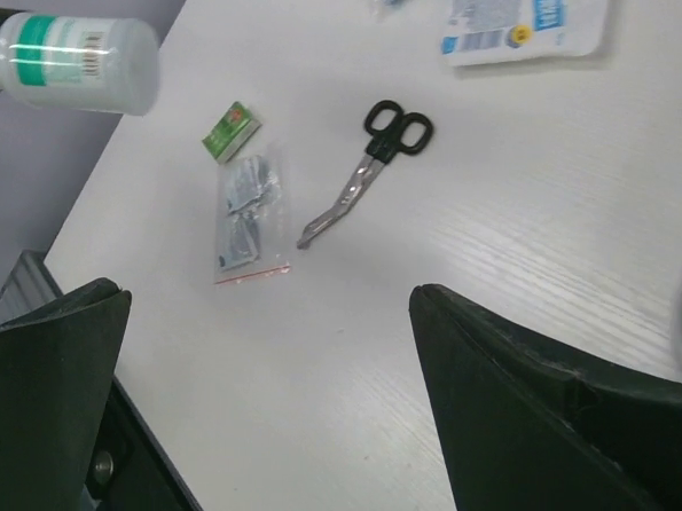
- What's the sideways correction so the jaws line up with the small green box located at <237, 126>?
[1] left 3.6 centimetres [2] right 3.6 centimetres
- 1
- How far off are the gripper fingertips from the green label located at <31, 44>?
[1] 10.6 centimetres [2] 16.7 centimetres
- 2
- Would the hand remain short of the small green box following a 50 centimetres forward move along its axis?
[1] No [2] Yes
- 1
